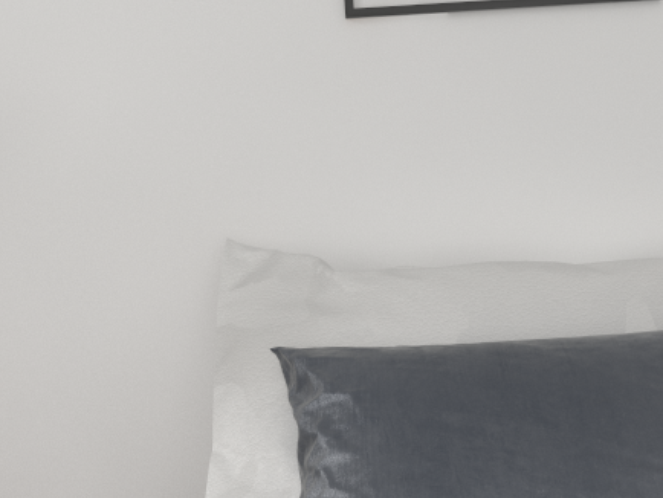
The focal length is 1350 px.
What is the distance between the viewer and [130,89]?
2.29m

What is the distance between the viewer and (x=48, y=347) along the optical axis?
7.59 ft

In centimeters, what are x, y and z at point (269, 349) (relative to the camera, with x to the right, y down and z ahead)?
(-9, 15, 202)

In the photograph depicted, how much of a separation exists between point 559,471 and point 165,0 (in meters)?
1.08

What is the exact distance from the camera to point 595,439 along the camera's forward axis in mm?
1680

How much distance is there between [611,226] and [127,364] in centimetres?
85

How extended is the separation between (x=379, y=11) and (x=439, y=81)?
0.15 m

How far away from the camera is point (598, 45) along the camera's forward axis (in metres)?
2.25

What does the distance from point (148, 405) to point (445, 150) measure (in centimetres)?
66

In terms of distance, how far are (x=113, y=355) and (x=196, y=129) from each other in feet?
1.33

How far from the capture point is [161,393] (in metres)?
2.31

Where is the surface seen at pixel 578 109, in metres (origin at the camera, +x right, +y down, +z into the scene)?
(0.41, -0.23, 2.26)

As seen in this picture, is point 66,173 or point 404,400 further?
point 66,173

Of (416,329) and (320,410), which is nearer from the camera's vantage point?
(320,410)

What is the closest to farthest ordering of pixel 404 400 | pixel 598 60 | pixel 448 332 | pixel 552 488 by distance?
pixel 552 488 < pixel 404 400 < pixel 448 332 < pixel 598 60

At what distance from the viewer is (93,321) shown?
2311 millimetres

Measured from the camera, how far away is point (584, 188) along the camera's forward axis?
227 cm

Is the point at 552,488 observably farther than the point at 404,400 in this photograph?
No

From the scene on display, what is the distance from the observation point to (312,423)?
180 cm

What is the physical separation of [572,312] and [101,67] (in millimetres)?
885

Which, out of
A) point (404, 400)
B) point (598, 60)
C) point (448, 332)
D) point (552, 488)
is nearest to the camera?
point (552, 488)

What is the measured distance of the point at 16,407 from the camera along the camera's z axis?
7.62 ft

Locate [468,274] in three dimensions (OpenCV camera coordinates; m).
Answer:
(0.21, 0.04, 2.05)
